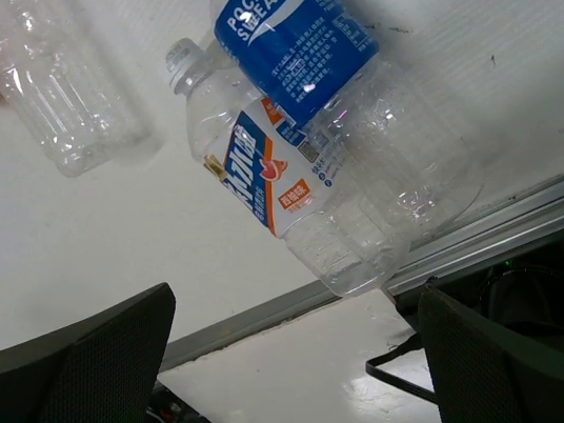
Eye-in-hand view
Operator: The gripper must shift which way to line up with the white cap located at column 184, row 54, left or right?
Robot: It's left for the white cap located at column 184, row 54.
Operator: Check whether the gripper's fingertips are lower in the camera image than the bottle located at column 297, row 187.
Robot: Yes.
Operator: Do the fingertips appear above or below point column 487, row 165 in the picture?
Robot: In the picture, the fingertips are below point column 487, row 165.
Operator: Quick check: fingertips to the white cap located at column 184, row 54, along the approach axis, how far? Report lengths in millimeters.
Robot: 166 mm from the fingertips.
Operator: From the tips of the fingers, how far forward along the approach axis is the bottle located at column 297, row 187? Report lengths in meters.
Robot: 0.10 m along the approach axis.
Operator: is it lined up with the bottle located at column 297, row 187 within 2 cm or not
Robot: No.
